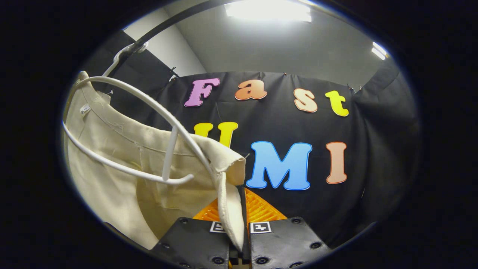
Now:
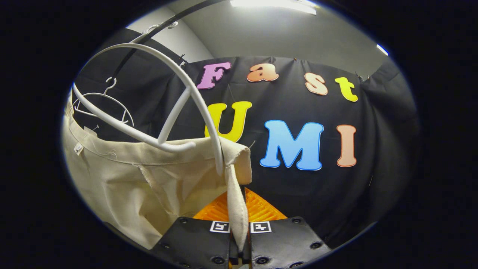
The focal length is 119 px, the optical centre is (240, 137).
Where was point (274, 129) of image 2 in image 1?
[260, 150]
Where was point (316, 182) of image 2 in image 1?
[305, 199]
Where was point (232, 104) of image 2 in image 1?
[219, 125]
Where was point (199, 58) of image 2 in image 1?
[190, 71]
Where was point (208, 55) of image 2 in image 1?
[200, 67]
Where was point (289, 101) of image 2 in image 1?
[276, 121]
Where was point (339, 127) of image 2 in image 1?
[328, 145]
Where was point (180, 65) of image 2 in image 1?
[171, 79]
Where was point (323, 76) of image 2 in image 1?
[313, 91]
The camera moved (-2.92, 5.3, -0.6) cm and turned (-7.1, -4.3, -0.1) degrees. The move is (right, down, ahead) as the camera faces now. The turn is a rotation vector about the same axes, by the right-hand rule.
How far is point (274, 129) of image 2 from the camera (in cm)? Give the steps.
Match in image 1: (260, 150)
Lens distortion: small
With the camera's turn undone = (260, 150) rotated by (7.1, 4.3, 0.1) degrees = (269, 135)
Parallax in y = 135 - 129 = 6 px, too small to triangulate
Depth: about 64.2 cm
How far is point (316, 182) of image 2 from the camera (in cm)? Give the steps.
Match in image 1: (305, 199)
Lens distortion: too large to triangulate
Depth: about 51.8 cm
